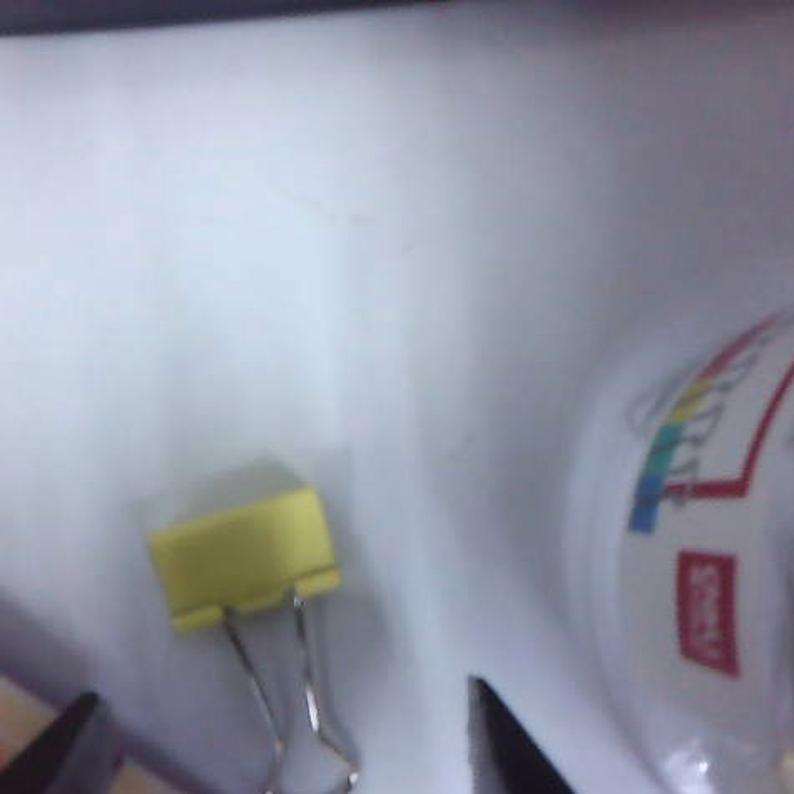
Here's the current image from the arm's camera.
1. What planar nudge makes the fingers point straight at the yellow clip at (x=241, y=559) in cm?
left by 0.9 centimetres, then up by 0.5 centimetres
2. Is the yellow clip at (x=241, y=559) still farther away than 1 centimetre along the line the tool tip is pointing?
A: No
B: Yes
B
